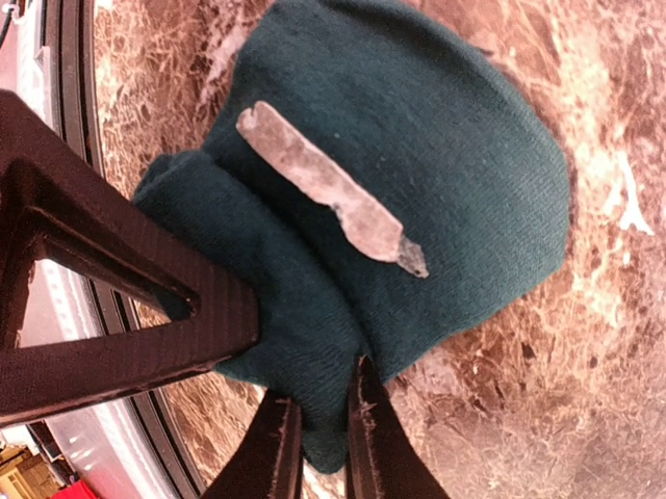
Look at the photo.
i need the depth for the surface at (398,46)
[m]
Relative to the camera, the surface at (398,46) sits at a depth of 0.065 metres.

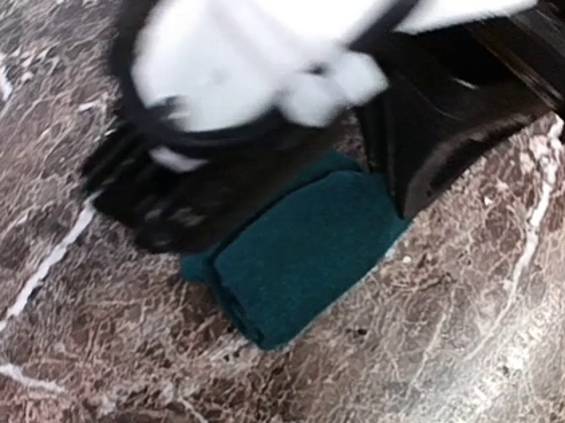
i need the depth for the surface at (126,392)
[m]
Relative to the camera, the surface at (126,392) sits at a depth of 0.159 metres.

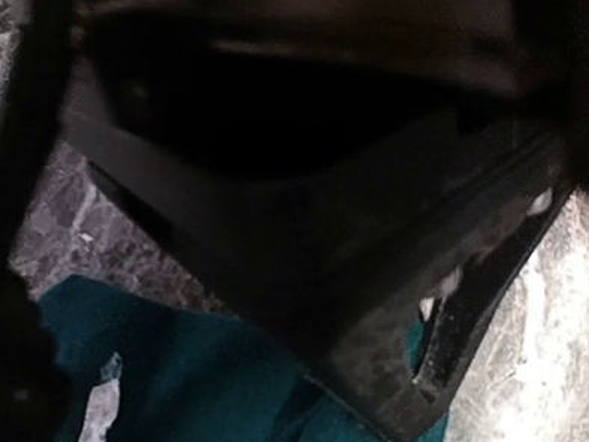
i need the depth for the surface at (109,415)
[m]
Relative to the camera, the surface at (109,415) sits at a depth of 0.126 metres.

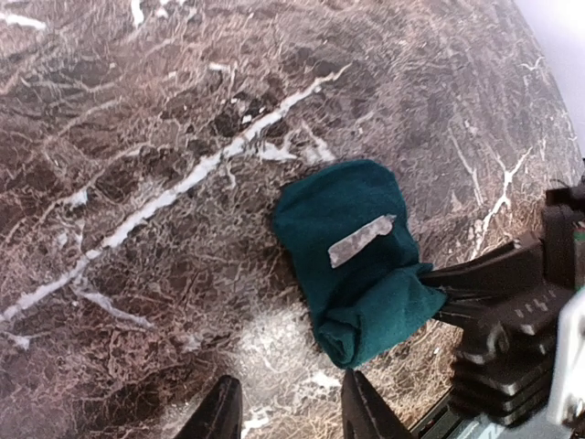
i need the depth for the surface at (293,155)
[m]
Relative to the camera, the surface at (293,155) sits at a depth of 0.160 metres.

